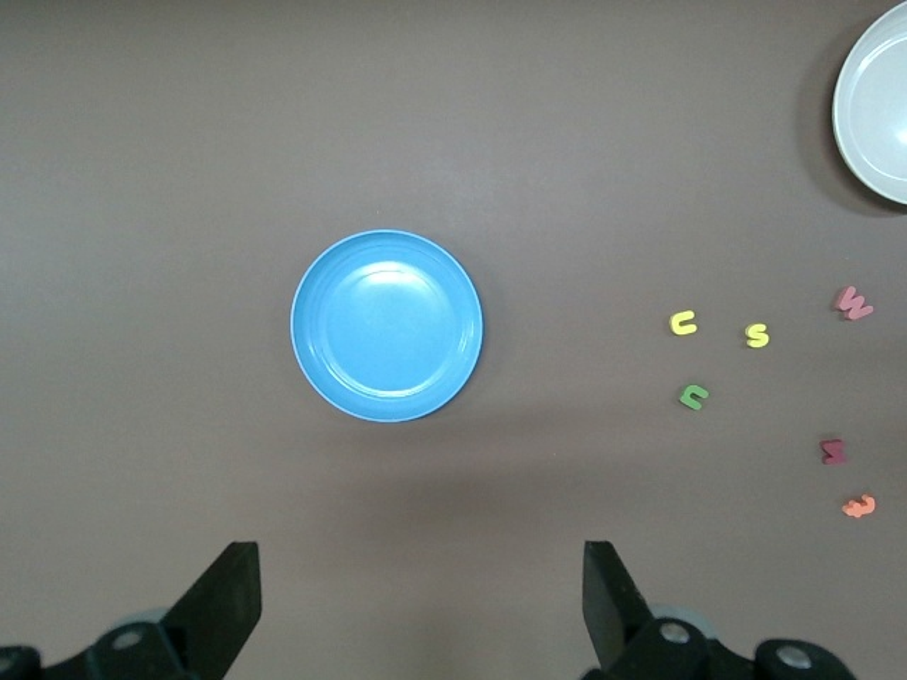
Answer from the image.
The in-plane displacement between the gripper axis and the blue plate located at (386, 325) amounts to 7 centimeters left and 5 centimeters up.
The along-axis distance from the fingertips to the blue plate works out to 42 centimeters.
